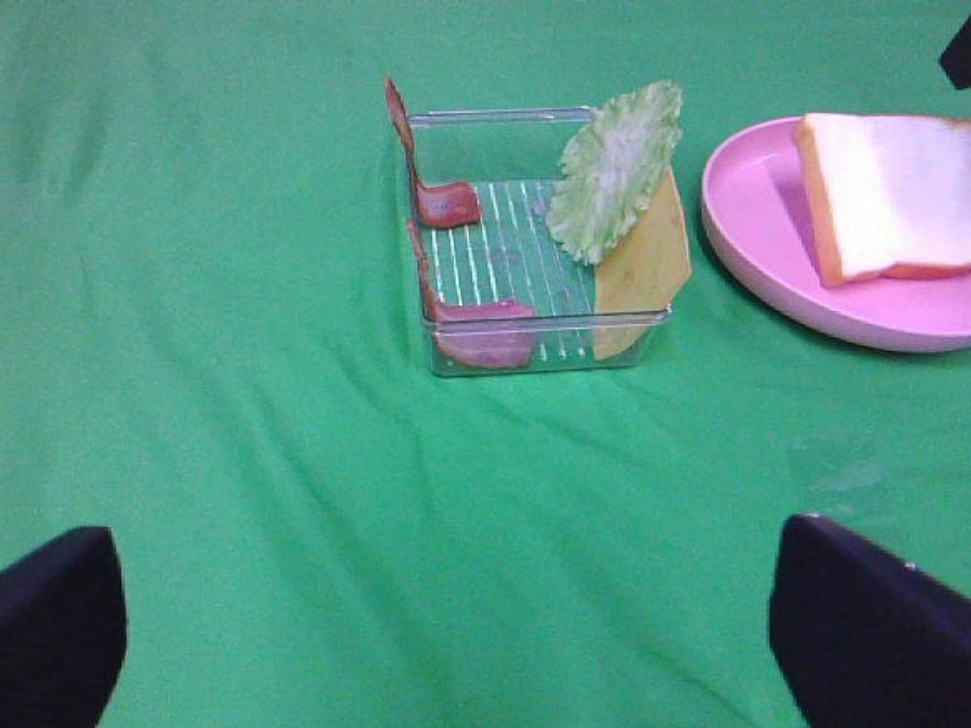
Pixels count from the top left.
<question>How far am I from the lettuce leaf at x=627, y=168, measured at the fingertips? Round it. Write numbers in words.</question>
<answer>forty-one centimetres</answer>
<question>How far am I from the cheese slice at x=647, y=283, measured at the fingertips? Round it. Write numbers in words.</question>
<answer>thirty-six centimetres</answer>
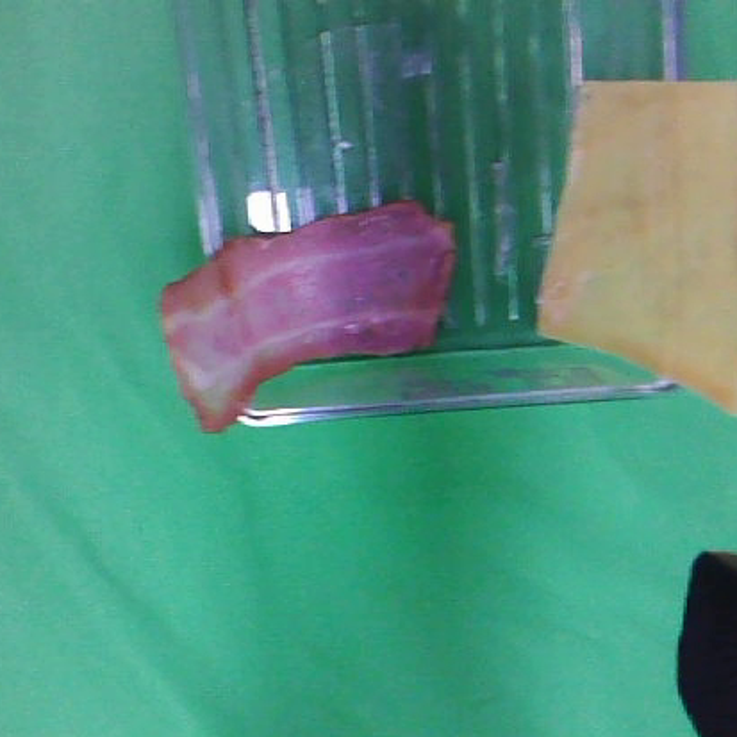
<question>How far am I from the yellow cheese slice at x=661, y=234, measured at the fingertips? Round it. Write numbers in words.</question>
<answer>seventeen centimetres</answer>
